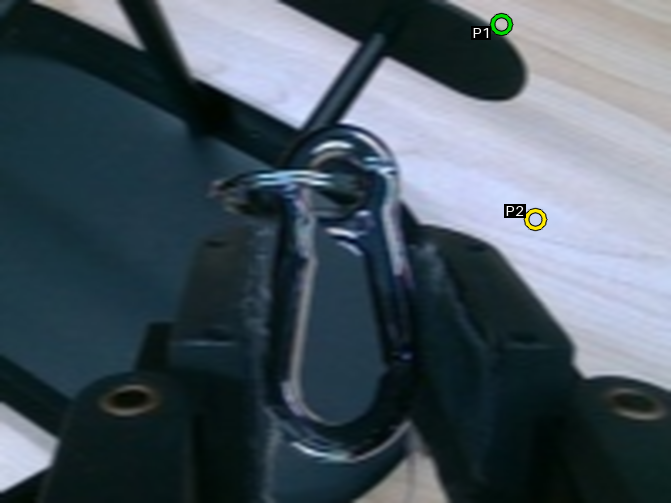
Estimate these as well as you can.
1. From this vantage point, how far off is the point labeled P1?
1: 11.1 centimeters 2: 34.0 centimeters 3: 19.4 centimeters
2
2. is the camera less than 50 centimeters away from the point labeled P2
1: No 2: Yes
2
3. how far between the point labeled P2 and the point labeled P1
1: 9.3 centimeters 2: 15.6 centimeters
1
